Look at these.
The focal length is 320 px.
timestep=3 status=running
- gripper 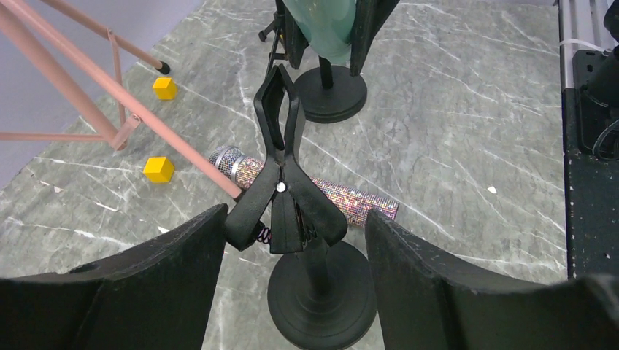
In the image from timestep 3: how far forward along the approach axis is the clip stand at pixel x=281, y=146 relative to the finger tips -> 1.3 centimeters
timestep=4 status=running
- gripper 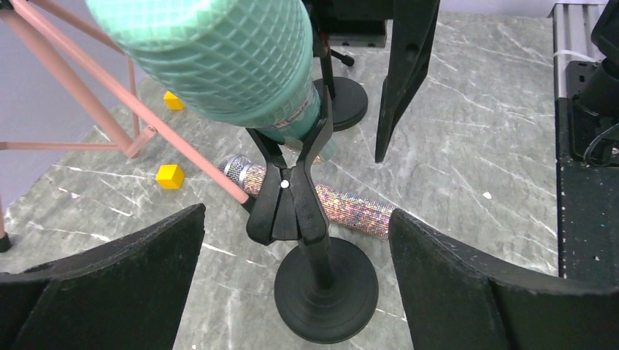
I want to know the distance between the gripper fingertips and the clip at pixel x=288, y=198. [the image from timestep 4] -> 0.9 centimeters
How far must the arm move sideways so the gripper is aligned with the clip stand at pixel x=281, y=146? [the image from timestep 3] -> left: 0.6 centimeters
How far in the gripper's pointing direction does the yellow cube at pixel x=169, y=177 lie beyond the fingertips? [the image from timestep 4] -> 18.6 centimeters
